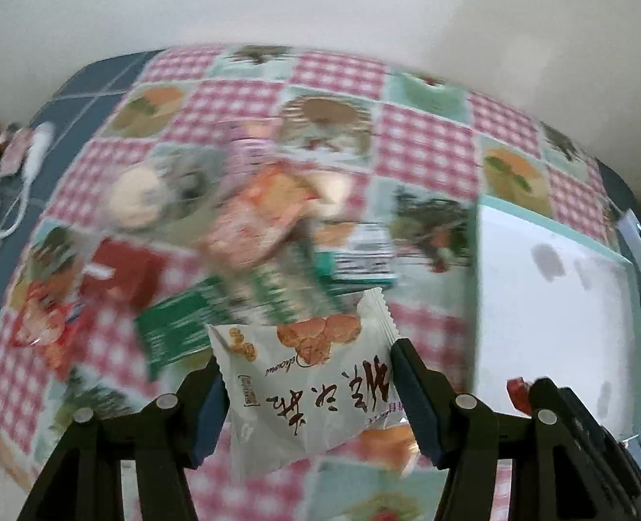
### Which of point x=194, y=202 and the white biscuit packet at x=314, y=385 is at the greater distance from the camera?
point x=194, y=202

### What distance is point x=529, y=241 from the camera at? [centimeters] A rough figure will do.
25 cm

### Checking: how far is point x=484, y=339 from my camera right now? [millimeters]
211 mm

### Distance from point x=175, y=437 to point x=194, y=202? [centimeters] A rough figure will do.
23 cm

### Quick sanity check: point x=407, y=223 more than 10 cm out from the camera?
yep

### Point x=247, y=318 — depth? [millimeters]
173 mm

